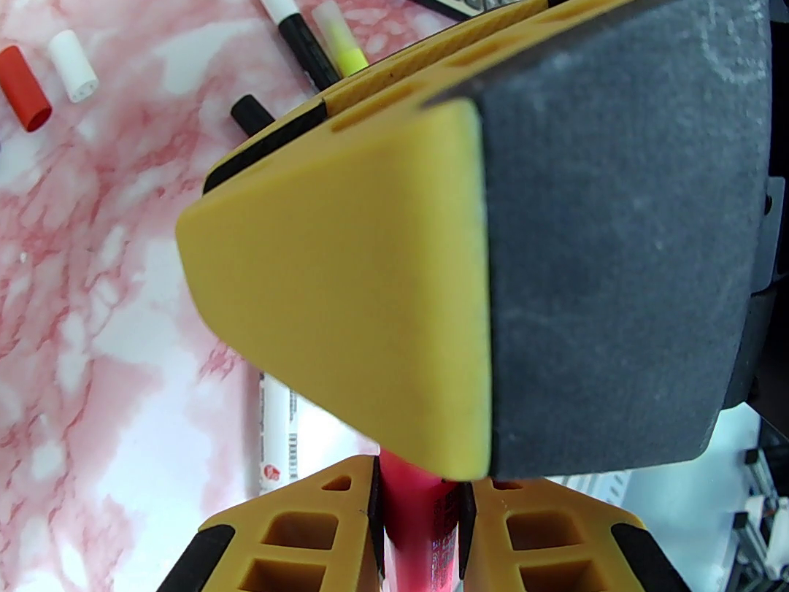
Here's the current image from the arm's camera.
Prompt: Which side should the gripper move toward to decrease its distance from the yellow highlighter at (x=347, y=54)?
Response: left

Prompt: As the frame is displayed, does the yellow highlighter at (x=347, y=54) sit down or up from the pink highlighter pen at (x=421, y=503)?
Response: up

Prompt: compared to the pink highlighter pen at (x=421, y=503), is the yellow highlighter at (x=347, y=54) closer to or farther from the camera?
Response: farther

